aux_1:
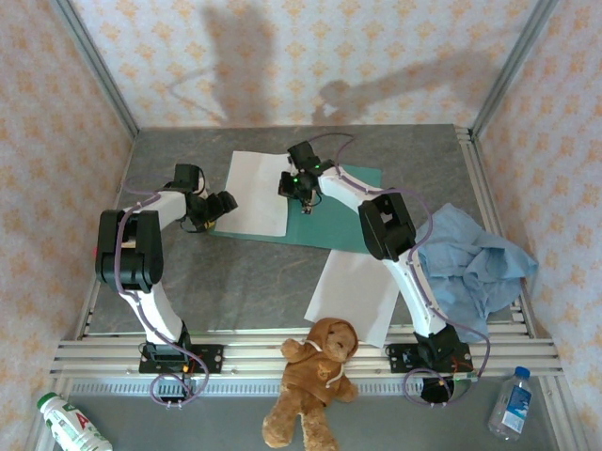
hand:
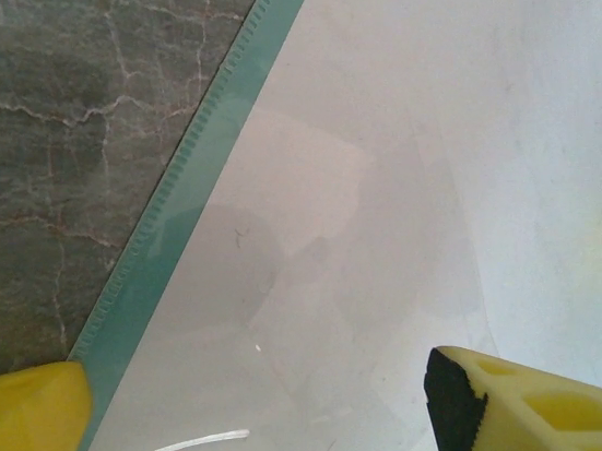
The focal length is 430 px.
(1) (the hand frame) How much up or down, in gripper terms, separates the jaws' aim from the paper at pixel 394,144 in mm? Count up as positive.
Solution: 36
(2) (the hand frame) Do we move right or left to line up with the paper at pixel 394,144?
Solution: right
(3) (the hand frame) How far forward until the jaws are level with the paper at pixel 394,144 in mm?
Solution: 48
